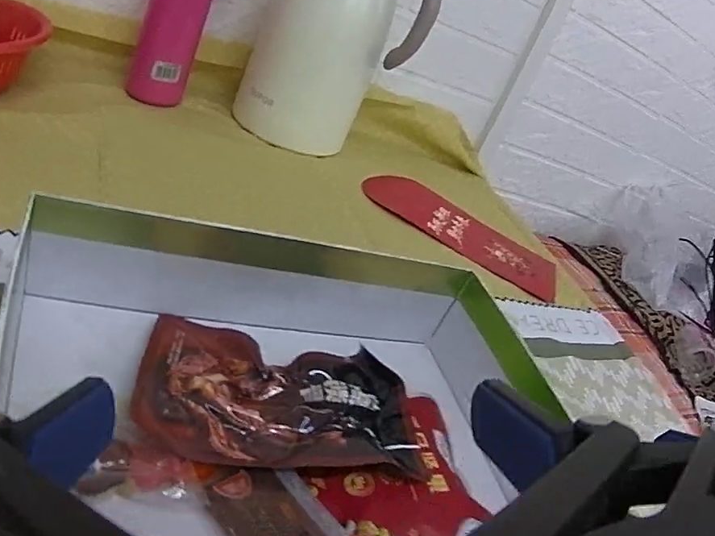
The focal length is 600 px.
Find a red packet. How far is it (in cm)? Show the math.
Position in the image: (403, 197)
Edges: (370, 177), (555, 287)
Size in the image = sqrt((555 - 370)^2 + (287 - 177)^2) = 215 px
Real size ≈ 23.1 cm
Distance = focal length * real size / size in the image = 600 * 23.1 / 215 = 64.5 cm
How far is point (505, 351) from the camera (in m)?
0.348
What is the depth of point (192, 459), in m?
0.252
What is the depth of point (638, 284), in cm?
88.1
